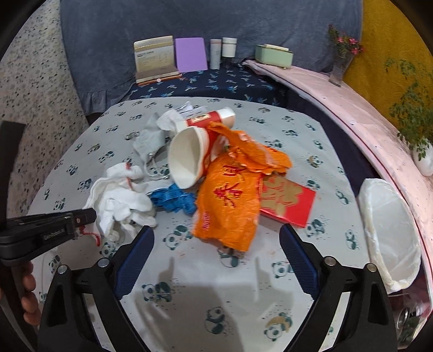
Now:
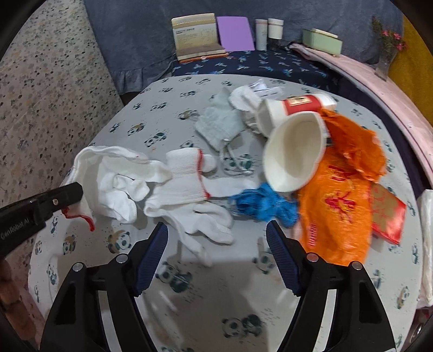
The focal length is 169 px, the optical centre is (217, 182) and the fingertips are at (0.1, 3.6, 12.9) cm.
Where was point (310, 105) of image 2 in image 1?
[208, 120]
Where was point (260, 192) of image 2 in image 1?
[166, 189]
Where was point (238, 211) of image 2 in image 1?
[153, 204]
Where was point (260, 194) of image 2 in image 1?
[165, 190]
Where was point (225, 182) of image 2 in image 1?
[147, 185]
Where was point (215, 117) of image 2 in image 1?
[146, 137]
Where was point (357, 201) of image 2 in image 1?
[244, 190]
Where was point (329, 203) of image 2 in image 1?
[217, 193]
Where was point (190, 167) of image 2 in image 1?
[122, 176]
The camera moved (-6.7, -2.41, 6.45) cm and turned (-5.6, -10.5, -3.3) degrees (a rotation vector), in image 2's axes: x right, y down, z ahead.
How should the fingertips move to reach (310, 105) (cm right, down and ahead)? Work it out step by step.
Match in image 1: (208, 120)
Lens distortion: too large to triangulate
Estimated depth ≈ 14.9 cm
Right of the camera ≈ 10.1 cm
Down from the camera ≈ -8.4 cm
From the fingertips = (right, down, depth) - fingertips = (10.1, -8.4, 14.9) - (0.1, 3.6, 12.9) = (10.0, -12.0, 2.0) cm
Between the fingers? no
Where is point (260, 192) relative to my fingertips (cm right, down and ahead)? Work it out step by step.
Match in image 1: (166, 189)
Lens distortion: small
Corrected for the turn = (166, 189) rotated by (5.6, 10.5, 3.3) degrees = (198, 171)
Parallax in x = 198 - 260 = -62 px
Pixels from centre = 198 - 217 = -19 px
Depth = (focal length * move right - pixels from centre * move ahead) / parallax = (169 * (-6.7) - (-19) * 6.45) / (-62) = (-1132.3 - (-122.55)) / (-62) = -1009.75 / (-62) = 16.3 cm
Right of the camera = (x - centre x) * depth / focal length = (260 - 217) * 16.3 / 169 = 4.1 cm
Down from the camera = (y - centre y) * depth / focal length = (192 - 182) * 16.3 / 169 = 1.0 cm
From the fingertips = (right, down, depth) - fingertips = (4.1, 1.0, 16.3) - (0.1, 3.6, 12.9) = (4.0, -2.6, 3.4) cm
Between the fingers? no
